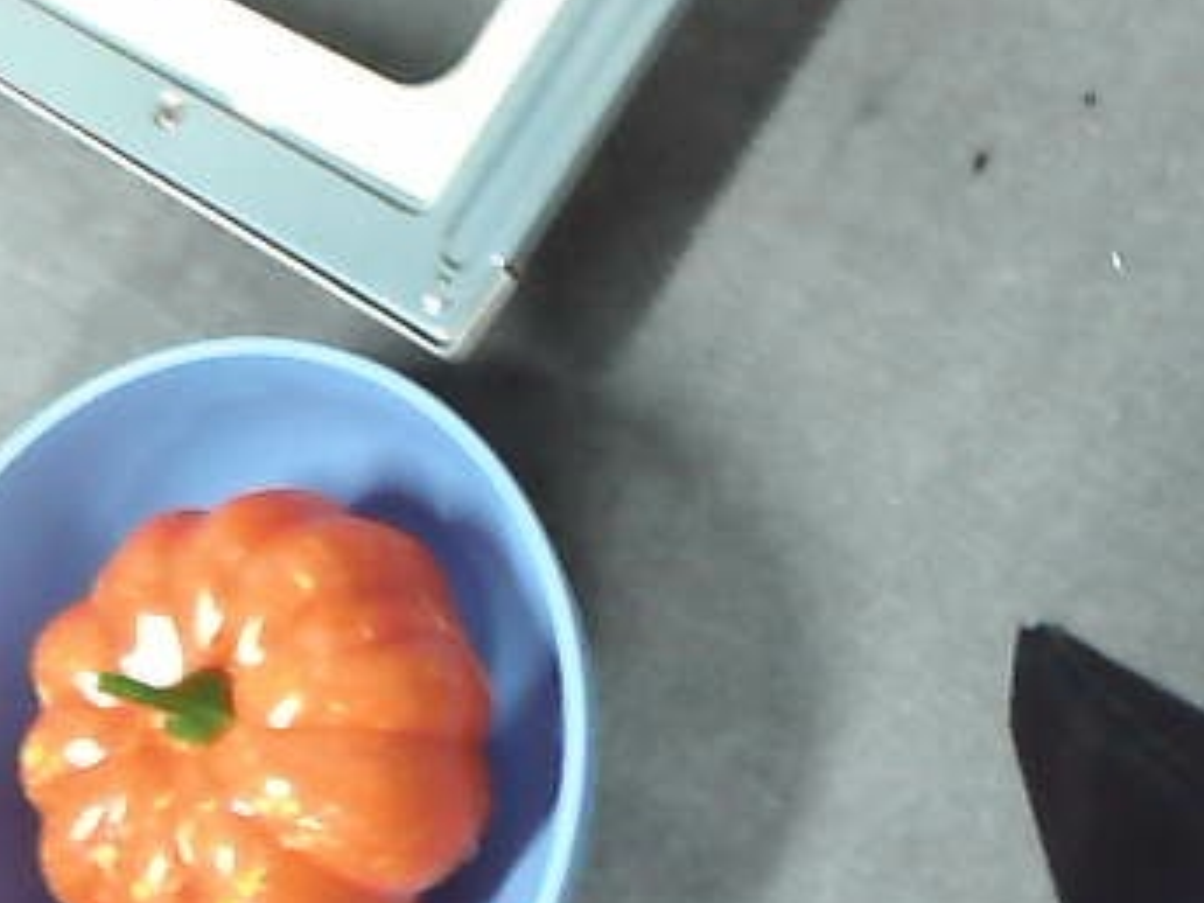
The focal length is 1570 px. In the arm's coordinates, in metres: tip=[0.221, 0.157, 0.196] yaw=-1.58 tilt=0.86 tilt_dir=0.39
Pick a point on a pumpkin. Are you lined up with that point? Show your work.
Pumpkin: pixel (253, 740)
Spot straight below the gripper: (872, 849)
Error right in the image ≈ -0.084 m
Error up in the image ≈ 0.013 m
Image right, in the arm's axes = (cos(yaw), sin(yaw)) = (cos(-1.58), sin(-1.58)) = (-0.009, -1.000)
Image up, in the arm's axes = (-sin(yaw), cos(yaw)) = (1.000, -0.009)
Move = error right × image right + error up × image up = -0.084 × (-0.009, -1.000) + 0.013 × (1.000, -0.009) = (0.014, 0.084) m
Goal = tip + move = (0.221, 0.157) + (0.014, 0.084) = (0.235, 0.241) m
Distance to move = √(0.014² + 0.084²) = 0.085 m
Lined up (within 0.02 m)? 0.085 ≥ 0.02, so no
